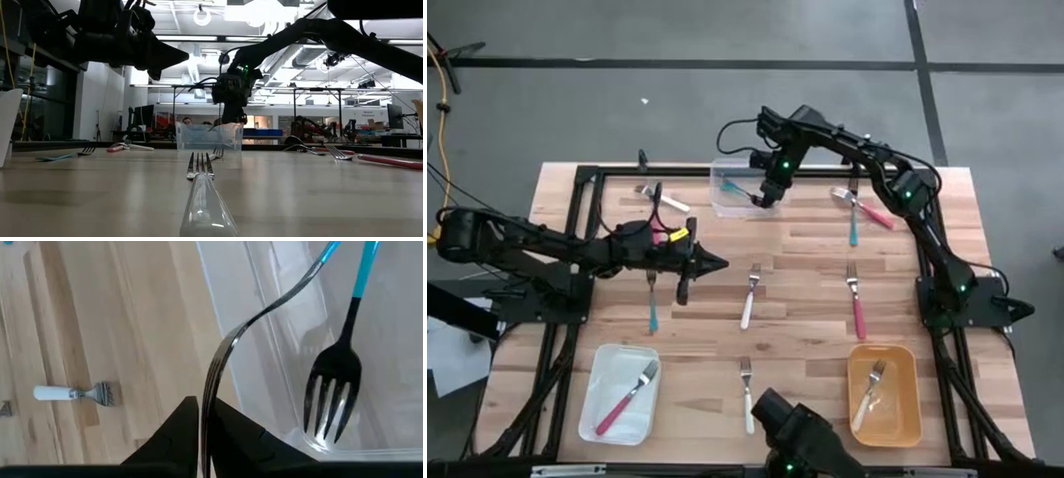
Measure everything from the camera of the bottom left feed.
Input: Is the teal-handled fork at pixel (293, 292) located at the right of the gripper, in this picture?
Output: Yes
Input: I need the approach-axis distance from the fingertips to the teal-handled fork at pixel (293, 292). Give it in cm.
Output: Approximately 6.6cm
